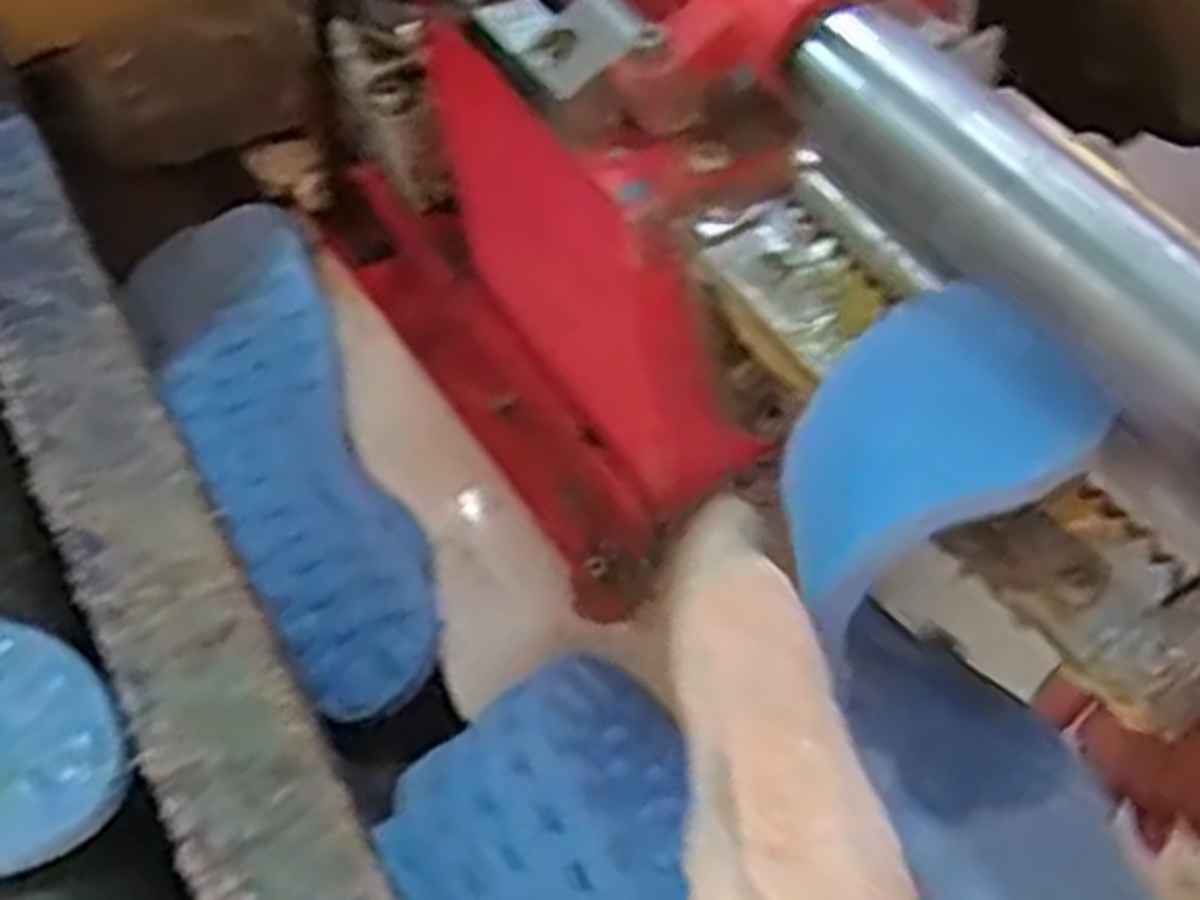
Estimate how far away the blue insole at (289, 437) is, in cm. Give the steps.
Edge pixels: (193, 227), (400, 710)
Physical size: about 21.3 cm
Size in the image = sqrt((400 - 193)^2 + (710 - 227)^2) = 525 px
Focal length: about 1420 px
Distance = focal length * physical size / size in the image = 1420 * 21.3 / 525 = 57.6 cm
